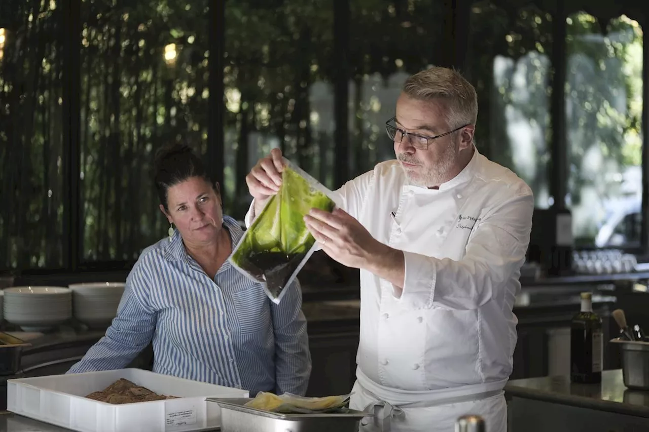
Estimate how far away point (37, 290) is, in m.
3.561
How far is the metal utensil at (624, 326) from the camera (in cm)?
321.3
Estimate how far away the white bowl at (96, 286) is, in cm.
365.6
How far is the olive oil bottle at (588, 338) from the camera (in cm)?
321.7
